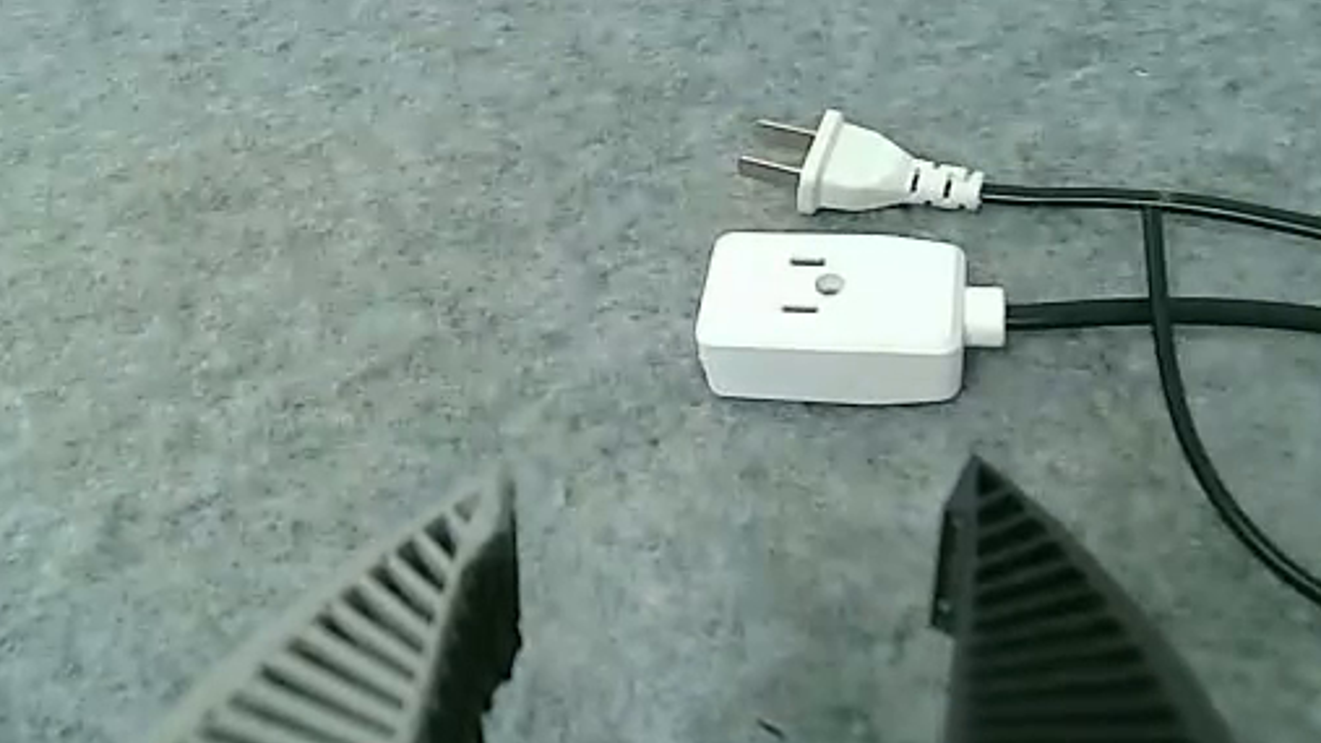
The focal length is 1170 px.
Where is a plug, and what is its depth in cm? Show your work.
Location: (848, 319)
Edges: (699, 313), (1004, 324)
Apparent size = √((1004 − 699)² + (324 − 313)²) = 305 px
True size ≈ 5.8 cm
Depth = focal length × true size ÷ apparent size = 1170 × 5.8 ÷ 305 = 22.2 cm
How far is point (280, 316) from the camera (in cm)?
28.0
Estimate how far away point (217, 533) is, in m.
0.242
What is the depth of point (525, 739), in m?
0.202
